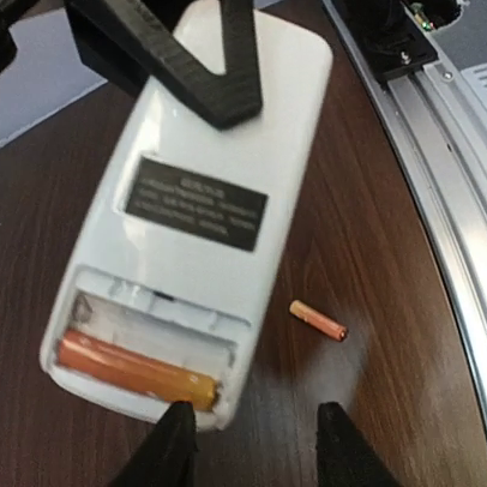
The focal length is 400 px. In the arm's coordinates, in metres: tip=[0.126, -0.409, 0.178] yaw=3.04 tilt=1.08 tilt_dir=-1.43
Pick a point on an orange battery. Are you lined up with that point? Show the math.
Orange battery: pixel (133, 372)
Spot straight below the gripper: (365, 437)
Gap right in the image ≈ -0.027 m
Gap up in the image ≈ 0.010 m
Image right, in the arm's axes = (cos(yaw), sin(yaw)) = (cos(3.04), sin(3.04)) = (-0.995, 0.101)
Image up, in the arm's axes = (-sin(yaw), cos(yaw)) = (-0.101, -0.995)
Move = gap right × image right + gap up × image up = -0.027 × (-0.995, 0.101) + 0.010 × (-0.101, -0.995) = (0.026, -0.013) m
Goal = tip + move = (0.126, -0.409) + (0.026, -0.013) = (0.152, -0.422) m
Length of the move = √(0.026² + (-0.013)²) = 0.029 m
Lined up (within 0.02 m)? 0.029 ≥ 0.02, so no
